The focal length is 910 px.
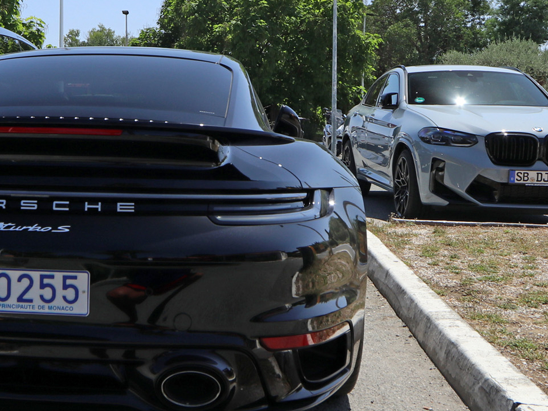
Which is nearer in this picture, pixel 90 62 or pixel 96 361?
pixel 96 361

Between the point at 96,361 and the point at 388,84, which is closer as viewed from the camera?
the point at 96,361

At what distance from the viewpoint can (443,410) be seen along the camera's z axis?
3750 mm

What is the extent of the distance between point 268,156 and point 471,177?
549 cm

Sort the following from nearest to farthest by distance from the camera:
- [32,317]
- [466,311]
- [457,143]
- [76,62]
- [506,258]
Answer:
[32,317]
[76,62]
[466,311]
[506,258]
[457,143]

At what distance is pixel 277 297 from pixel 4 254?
2.73ft

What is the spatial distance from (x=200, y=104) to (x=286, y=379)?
1.20 metres

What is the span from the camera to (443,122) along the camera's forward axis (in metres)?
8.65

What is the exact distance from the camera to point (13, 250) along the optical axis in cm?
264

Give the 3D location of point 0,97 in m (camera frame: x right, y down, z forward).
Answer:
(-1.09, -0.43, 3.51)

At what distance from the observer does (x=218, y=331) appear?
272 centimetres

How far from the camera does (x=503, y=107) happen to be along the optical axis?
30.7 feet

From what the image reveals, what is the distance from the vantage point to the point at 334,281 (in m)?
2.97

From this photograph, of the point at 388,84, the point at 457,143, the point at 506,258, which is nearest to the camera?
the point at 506,258

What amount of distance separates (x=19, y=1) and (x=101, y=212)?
33.8 m

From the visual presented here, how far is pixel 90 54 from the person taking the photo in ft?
13.5

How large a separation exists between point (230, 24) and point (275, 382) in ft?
148

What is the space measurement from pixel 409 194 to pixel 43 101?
5933mm

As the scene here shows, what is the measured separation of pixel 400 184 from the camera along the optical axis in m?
9.32

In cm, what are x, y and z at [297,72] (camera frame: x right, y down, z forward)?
(109, -680, 4685)

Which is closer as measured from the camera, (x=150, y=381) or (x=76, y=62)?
(x=150, y=381)

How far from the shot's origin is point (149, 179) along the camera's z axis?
2800 millimetres

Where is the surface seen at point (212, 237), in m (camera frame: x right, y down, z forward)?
(-0.19, 0.10, 2.71)
